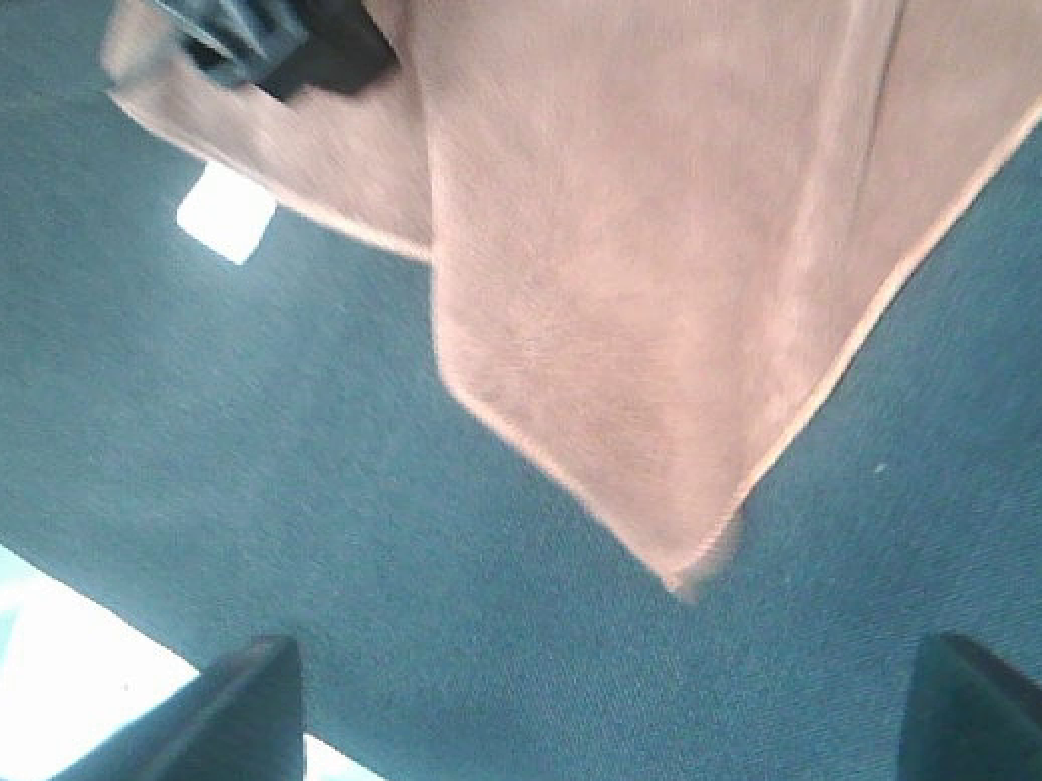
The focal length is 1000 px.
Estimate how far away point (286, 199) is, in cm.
36.7
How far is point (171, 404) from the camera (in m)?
0.398
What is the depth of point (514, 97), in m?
0.338
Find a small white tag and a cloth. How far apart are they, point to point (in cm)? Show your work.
Small white tag: at (225, 211), depth ≈ 38.1 cm
Cloth: at (671, 205), depth ≈ 33.8 cm
Difference in the image plane ≈ 16.5 cm
Depth difference = 38.1 - 33.8 = 4.3 cm
Total distance = √(difference in the image plane² + depth difference²) = √(16.5² + 4.3²) = 17.1 cm
